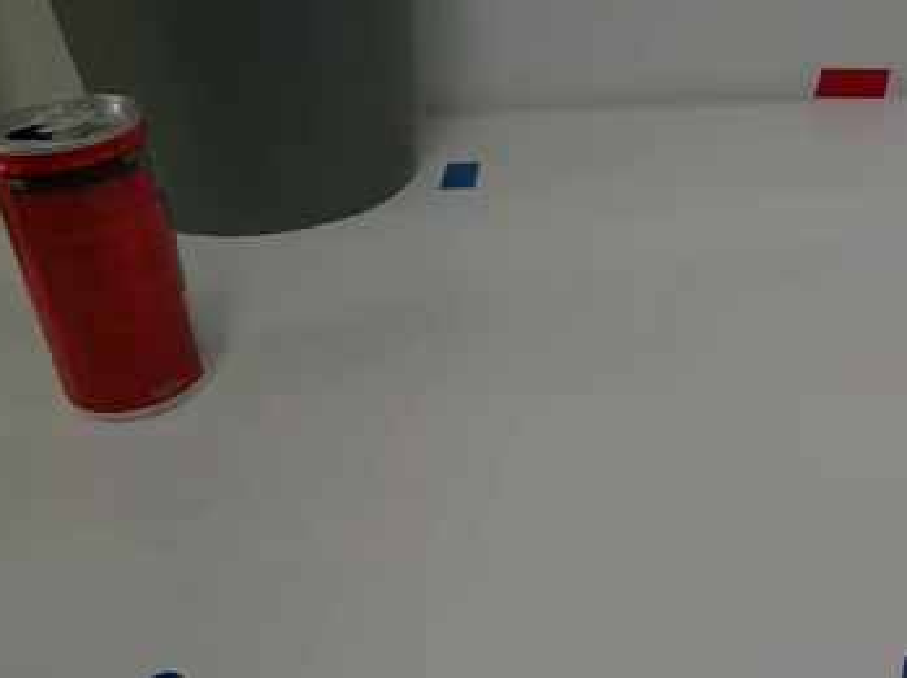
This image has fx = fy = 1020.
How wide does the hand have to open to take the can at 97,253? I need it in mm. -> 51 mm wide.
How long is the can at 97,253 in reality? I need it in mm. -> I'd put the can at 97,253 at 113 mm.
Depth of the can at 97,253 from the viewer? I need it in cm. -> It's 33.2 cm away.
